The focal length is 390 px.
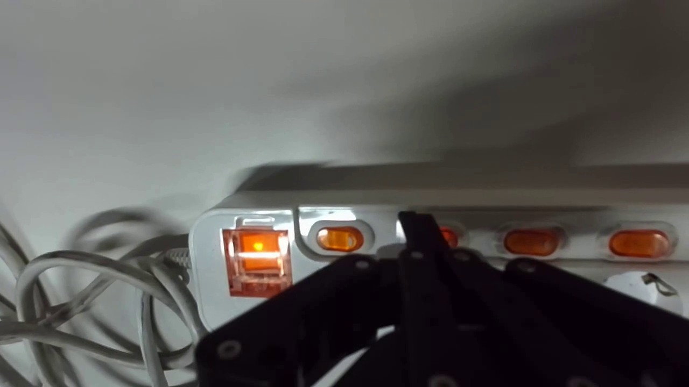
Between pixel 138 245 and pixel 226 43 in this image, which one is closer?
pixel 226 43

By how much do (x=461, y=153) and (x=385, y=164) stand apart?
0.039 meters

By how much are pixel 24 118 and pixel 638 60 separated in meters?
0.328

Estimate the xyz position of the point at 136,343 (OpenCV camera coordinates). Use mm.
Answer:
(-139, 98, 262)

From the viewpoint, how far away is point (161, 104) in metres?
0.218

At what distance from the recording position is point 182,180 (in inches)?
8.99

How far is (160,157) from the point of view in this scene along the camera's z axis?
0.743 feet

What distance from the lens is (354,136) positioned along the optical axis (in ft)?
0.681

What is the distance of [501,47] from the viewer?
0.187 meters

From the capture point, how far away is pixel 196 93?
0.702 ft

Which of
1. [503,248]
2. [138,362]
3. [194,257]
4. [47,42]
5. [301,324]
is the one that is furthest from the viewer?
[138,362]

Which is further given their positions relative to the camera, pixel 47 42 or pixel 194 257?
pixel 47 42

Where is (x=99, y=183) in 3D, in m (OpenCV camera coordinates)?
(-0.148, -0.008, 0.236)

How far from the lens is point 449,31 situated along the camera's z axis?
189mm

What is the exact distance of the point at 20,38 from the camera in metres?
0.221

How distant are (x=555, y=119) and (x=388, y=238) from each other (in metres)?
0.100

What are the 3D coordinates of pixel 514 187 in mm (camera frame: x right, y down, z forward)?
(86, -4, 201)

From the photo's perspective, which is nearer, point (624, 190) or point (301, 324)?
point (301, 324)

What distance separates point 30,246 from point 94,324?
65 mm

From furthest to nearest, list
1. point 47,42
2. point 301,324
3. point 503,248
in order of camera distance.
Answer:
point 47,42, point 503,248, point 301,324

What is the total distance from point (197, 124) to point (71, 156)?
84mm

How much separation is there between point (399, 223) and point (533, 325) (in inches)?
3.07

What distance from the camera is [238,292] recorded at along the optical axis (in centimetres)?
19.6
